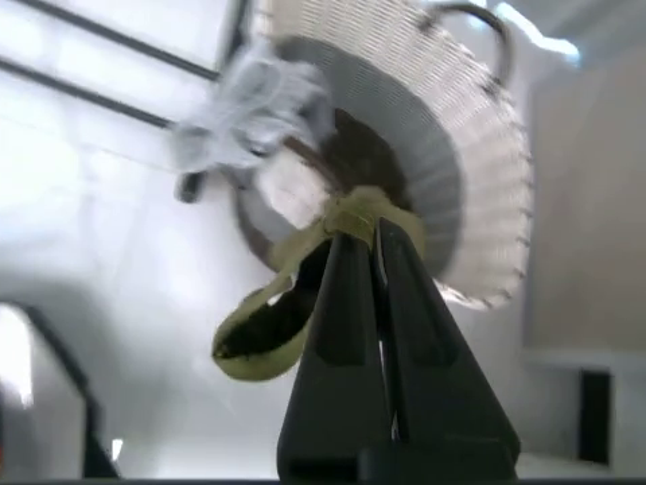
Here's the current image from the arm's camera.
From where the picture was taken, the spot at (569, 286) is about 104.3 centimeters away.
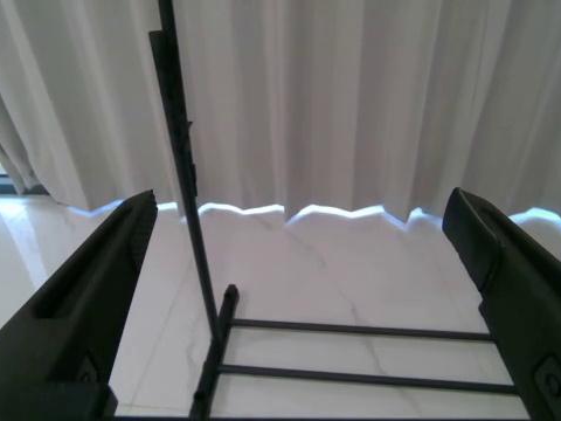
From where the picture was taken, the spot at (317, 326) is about 101.1 centimeters away.
